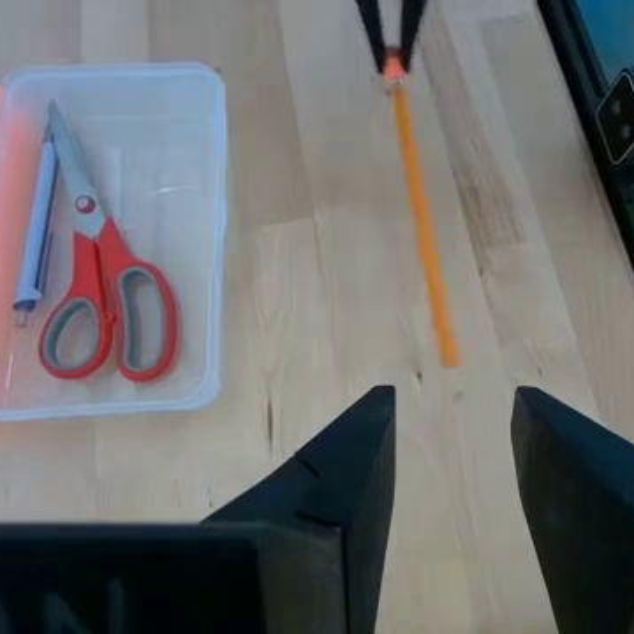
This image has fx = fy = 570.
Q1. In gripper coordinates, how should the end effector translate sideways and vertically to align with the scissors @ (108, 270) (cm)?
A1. 18.6 cm to the left, then 3.1 cm down

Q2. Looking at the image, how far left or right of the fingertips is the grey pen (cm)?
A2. 22.9 cm to the left

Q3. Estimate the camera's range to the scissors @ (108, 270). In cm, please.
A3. Roughly 33.9 cm

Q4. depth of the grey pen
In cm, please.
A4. Roughly 33.9 cm

